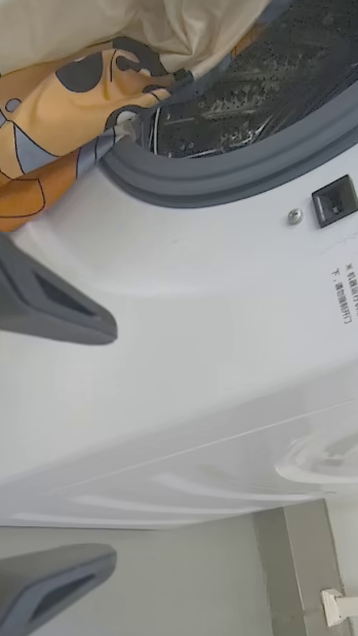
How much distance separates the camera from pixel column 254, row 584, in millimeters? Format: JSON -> {"estimate_mm": 833}
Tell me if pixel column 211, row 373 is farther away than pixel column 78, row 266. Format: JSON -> {"estimate": false}
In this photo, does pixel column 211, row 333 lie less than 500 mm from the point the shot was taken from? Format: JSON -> {"estimate": true}
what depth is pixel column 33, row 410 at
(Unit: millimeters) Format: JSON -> {"estimate_mm": 339}
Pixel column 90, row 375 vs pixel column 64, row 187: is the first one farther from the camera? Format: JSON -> {"estimate": false}
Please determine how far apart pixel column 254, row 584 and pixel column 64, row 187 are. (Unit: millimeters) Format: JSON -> {"estimate_mm": 746}
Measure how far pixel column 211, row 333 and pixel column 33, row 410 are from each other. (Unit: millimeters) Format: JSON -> {"estimate_mm": 147}
